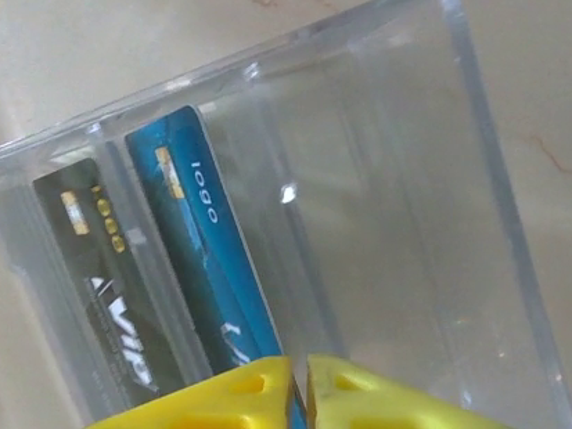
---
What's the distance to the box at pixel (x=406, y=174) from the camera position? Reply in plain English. The z-distance from the camera to the box at pixel (x=406, y=174) is 143 mm.
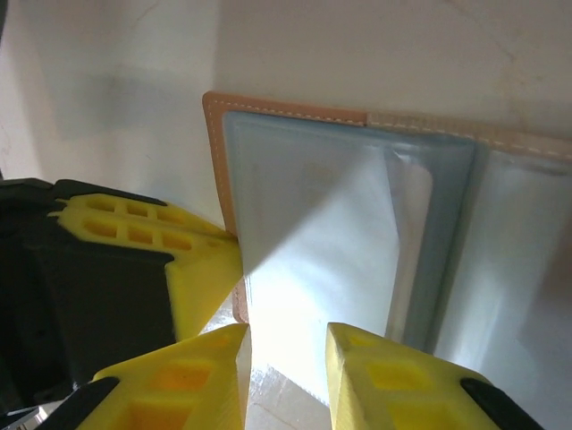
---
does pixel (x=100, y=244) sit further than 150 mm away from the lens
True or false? false
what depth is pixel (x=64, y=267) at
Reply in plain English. From the viewpoint of this photo, pixel (x=64, y=267) is 94 mm away.
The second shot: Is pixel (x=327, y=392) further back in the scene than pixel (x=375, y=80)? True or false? true
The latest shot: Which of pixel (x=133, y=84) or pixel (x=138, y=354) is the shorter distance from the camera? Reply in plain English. In the depth comparison of pixel (x=133, y=84) and pixel (x=138, y=354), the closer one is pixel (x=138, y=354).
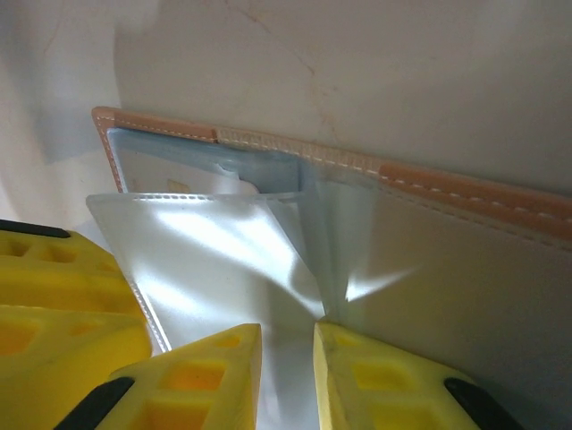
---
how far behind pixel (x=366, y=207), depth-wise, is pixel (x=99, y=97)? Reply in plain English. Relative to the camera, pixel (x=99, y=97) is deeper than pixel (x=366, y=207) by 52 mm.
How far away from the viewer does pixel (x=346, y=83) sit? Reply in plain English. The range from the camera to pixel (x=346, y=83) is 62 mm.
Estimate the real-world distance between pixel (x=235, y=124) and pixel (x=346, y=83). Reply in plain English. From pixel (x=235, y=124) to pixel (x=346, y=83) it is 32 mm.
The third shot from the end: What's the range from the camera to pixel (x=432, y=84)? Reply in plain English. Relative to the camera, pixel (x=432, y=84) sits at a depth of 139 mm.
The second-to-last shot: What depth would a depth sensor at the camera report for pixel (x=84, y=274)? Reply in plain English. Pixel (x=84, y=274) has a depth from the camera of 97 mm.
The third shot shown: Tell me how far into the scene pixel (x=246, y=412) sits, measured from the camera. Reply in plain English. The image puts pixel (x=246, y=412) at a depth of 68 mm.
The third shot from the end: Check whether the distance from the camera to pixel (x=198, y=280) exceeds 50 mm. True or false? true
